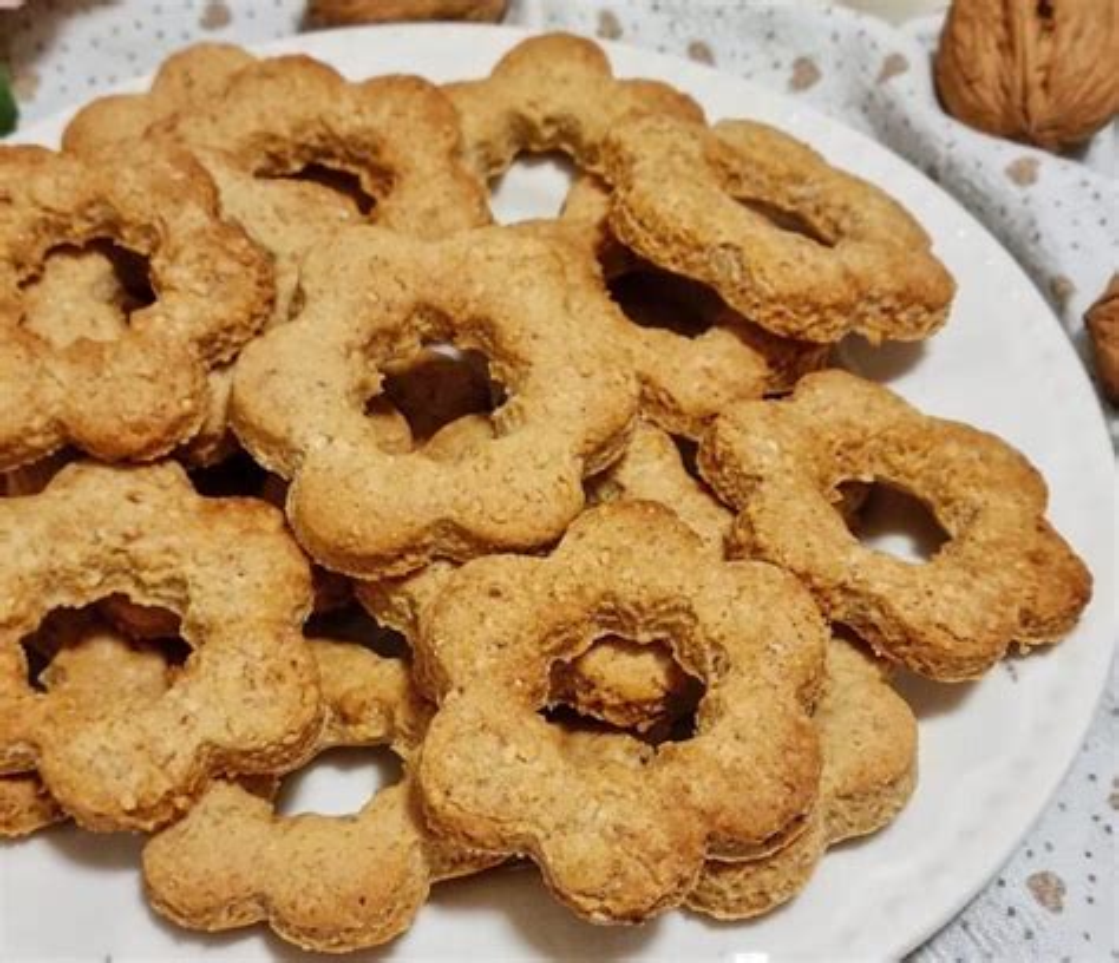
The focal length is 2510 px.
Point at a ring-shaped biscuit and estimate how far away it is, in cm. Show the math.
Pixel: (619, 782)
Edge pixels: (430, 730), (813, 697)
Apparent size = sqrt((813 - 430)^2 + (730 - 697)^2) = 384 px
Real size: about 5.6 cm
Distance from the camera = focal length * real size / apparent size = 2510 * 5.6 / 384 = 36.6 cm
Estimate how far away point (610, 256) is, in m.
0.439
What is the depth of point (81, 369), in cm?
39.0
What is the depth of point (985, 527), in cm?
40.2
